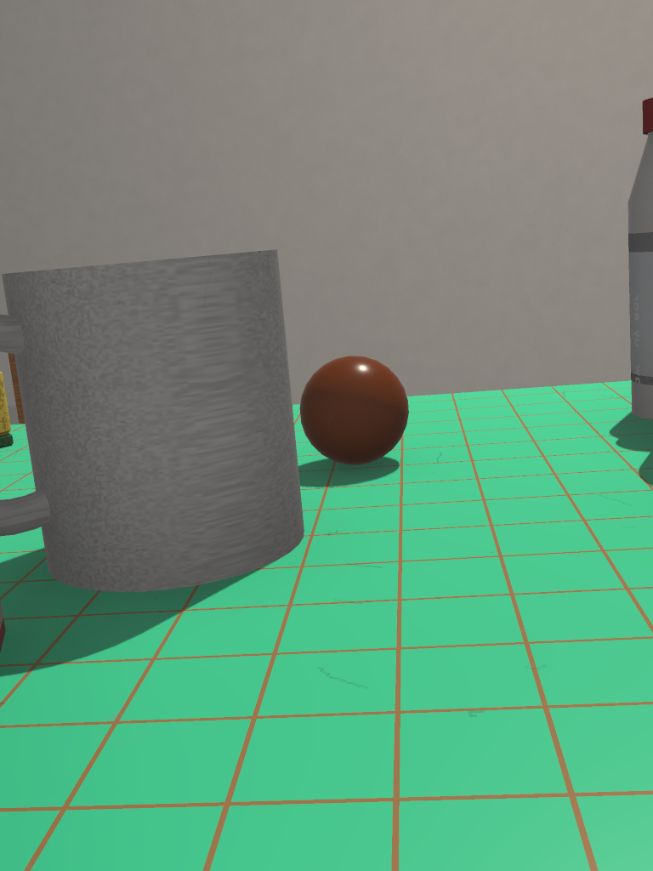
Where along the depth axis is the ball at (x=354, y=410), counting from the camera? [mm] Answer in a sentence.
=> The ball at (x=354, y=410) lies at roughly 338 millimeters from the camera.
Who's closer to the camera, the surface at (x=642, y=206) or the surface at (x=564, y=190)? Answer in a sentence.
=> Comparing the surface at (x=642, y=206) and the surface at (x=564, y=190), the smaller distance from the camera belongs to the surface at (x=642, y=206).
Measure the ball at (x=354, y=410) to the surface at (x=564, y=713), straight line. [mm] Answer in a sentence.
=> The 3D distance between the ball at (x=354, y=410) and the surface at (x=564, y=713) comes to 186 millimeters.
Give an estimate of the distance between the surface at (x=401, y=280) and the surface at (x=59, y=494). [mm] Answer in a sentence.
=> distance from the surface at (x=401, y=280) to the surface at (x=59, y=494) is roughly 3334 millimeters
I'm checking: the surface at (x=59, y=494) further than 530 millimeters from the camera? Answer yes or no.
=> No
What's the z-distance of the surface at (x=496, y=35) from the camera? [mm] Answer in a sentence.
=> Looking through the camera, the surface at (x=496, y=35) is about 3222 millimeters away.
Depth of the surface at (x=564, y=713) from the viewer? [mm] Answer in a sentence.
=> The camera depth at the surface at (x=564, y=713) is 164 millimeters.
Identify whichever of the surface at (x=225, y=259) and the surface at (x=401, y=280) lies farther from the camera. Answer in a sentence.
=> As for the surface at (x=225, y=259) and the surface at (x=401, y=280), the farther away is the surface at (x=401, y=280).
